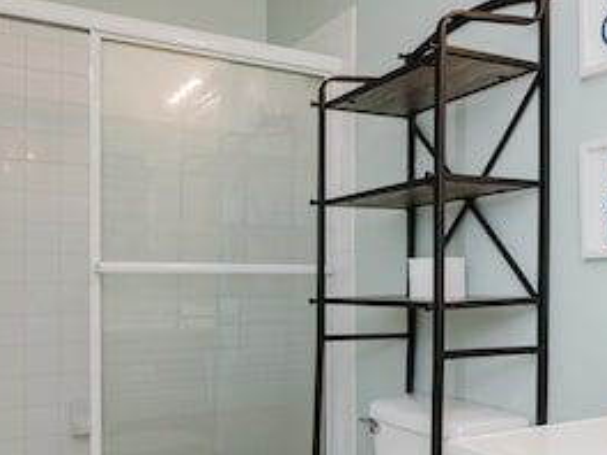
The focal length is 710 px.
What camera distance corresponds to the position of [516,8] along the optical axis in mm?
1746

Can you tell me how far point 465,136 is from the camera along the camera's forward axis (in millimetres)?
1911

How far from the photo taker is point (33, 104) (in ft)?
9.74

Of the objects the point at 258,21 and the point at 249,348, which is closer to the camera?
the point at 249,348

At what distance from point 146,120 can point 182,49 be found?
0.25m

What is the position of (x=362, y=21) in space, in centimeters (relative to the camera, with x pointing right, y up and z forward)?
(22, 71, 253)

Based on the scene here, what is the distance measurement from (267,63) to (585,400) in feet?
5.17

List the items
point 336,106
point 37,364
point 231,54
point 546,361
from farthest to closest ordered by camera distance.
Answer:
point 37,364
point 231,54
point 336,106
point 546,361

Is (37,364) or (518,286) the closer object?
(518,286)

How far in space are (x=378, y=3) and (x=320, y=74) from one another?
1.05 feet

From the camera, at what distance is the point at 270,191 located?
255 centimetres

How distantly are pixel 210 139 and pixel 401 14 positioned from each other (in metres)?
0.75

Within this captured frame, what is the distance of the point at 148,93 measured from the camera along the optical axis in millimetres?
2418

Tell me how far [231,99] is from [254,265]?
1.82 feet

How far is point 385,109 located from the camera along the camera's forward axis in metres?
2.12

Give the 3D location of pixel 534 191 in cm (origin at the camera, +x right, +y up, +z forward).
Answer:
(56, 9, 166)

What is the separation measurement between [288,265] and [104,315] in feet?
1.97

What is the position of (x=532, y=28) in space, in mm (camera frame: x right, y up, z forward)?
(551, 478, 1671)

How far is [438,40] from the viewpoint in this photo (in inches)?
59.4

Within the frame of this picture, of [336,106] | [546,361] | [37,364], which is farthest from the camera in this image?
[37,364]

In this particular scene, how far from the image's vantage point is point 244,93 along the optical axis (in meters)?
2.53

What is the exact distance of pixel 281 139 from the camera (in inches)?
101
